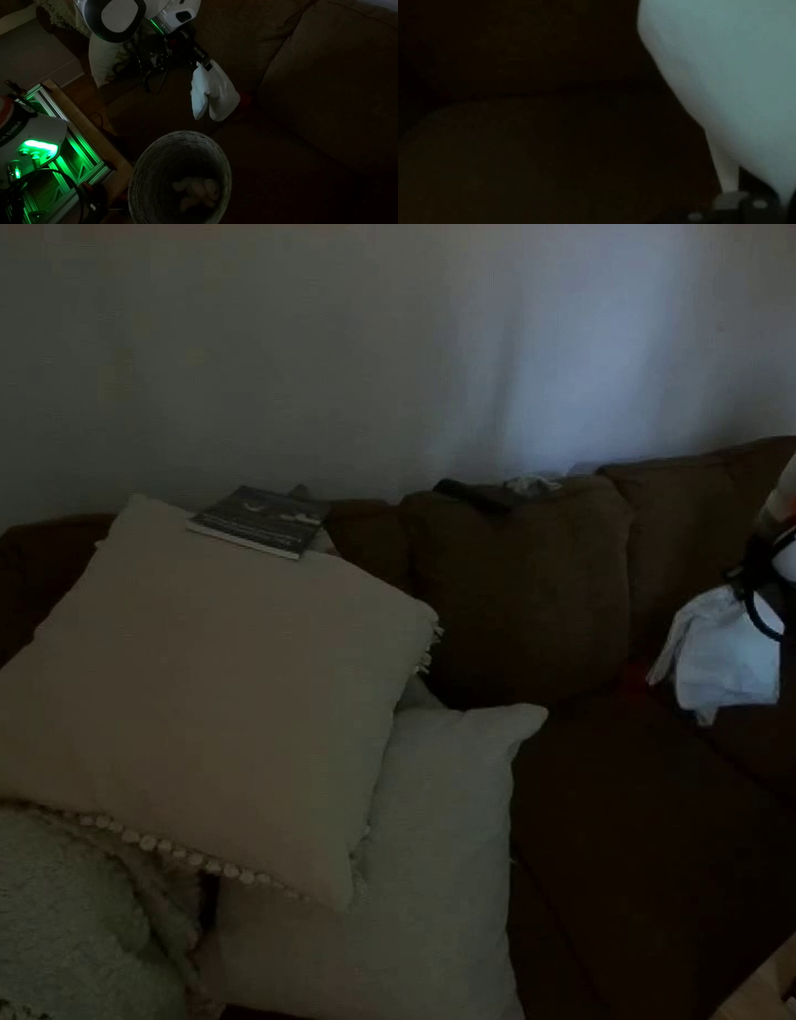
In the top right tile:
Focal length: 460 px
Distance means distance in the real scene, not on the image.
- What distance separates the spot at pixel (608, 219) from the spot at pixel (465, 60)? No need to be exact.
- 34 centimetres
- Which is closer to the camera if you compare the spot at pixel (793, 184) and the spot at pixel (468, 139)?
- The spot at pixel (793, 184)
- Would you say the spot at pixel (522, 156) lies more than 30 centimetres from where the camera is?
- Yes
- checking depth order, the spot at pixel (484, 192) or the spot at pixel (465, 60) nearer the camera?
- The spot at pixel (484, 192)
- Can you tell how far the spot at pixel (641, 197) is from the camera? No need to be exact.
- 47 centimetres
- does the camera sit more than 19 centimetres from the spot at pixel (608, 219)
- Yes
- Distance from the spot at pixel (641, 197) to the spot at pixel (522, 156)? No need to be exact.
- 18 centimetres
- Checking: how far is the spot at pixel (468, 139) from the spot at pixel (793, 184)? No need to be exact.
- 58 centimetres
